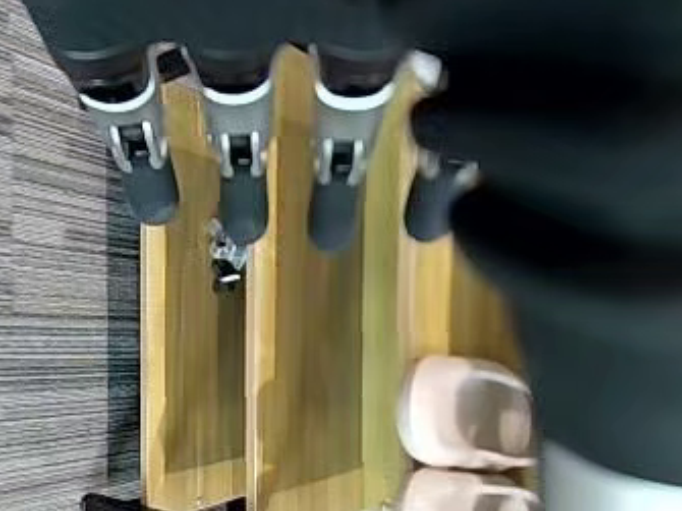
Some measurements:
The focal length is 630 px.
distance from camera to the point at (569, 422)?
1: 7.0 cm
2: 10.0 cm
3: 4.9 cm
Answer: 1
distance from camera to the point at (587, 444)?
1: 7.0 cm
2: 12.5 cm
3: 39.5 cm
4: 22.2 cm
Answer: 1
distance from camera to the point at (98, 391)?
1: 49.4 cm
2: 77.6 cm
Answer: 2
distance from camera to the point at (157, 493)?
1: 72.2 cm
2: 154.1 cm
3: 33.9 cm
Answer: 1
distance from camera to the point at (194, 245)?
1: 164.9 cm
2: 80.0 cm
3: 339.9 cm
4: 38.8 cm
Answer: 2
